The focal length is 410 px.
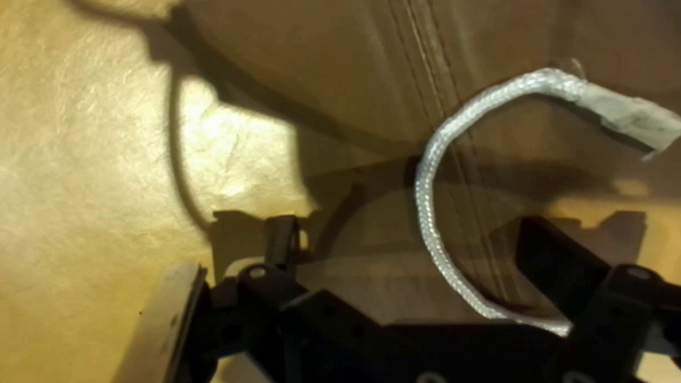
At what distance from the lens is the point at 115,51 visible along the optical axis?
134 millimetres

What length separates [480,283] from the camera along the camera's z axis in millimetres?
151

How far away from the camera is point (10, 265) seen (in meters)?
0.155

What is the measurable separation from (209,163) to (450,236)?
0.090 meters

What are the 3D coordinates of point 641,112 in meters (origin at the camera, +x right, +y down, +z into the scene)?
(0.095, -0.025, 0.128)

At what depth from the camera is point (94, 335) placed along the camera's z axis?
0.534 feet

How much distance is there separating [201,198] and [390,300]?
3.15 inches

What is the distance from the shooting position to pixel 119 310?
0.160 m

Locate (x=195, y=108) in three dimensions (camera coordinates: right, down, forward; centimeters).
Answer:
(-5.0, -2.8, 13.8)

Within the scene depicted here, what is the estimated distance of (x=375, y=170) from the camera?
141mm

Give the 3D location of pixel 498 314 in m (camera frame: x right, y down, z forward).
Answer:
(0.059, 0.046, 0.152)

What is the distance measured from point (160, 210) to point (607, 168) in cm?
15.6

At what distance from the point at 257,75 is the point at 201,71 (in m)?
0.019

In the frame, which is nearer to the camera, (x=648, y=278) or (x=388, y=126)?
(x=648, y=278)

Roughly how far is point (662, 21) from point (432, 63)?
0.221 ft

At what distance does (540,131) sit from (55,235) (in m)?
0.178

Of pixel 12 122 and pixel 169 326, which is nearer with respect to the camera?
pixel 169 326

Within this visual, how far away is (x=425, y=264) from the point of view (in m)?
0.149

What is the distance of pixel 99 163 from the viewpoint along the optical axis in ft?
0.475

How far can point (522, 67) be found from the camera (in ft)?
0.419

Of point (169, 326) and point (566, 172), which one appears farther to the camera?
point (566, 172)
